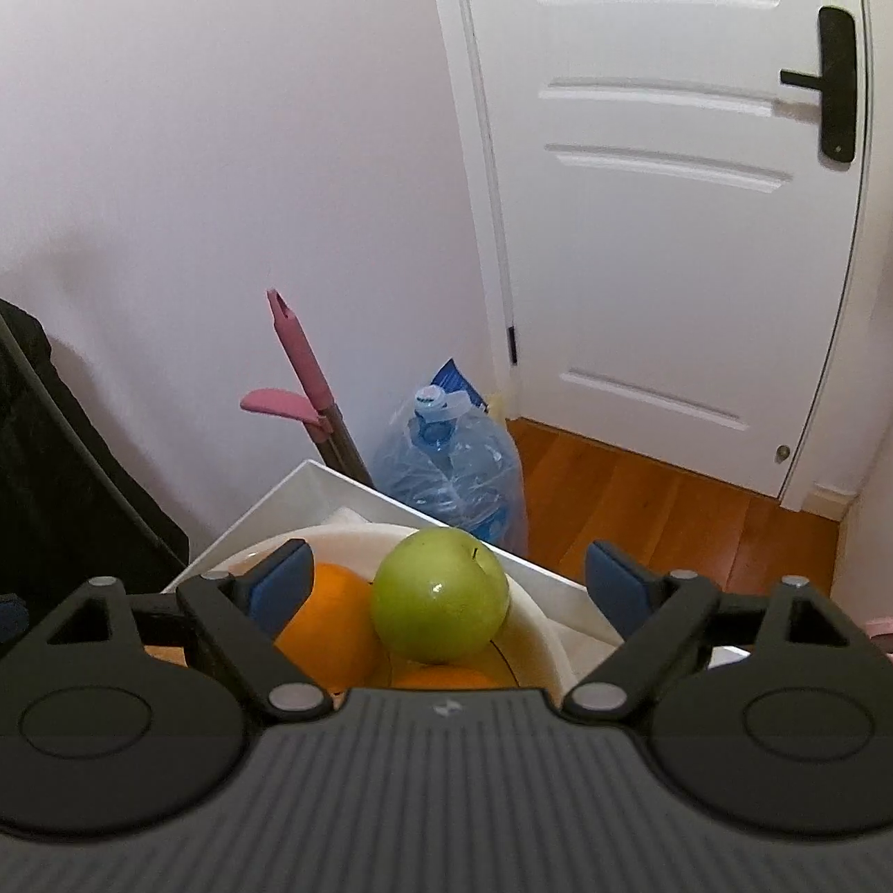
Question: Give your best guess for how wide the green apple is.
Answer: 2.0 inches

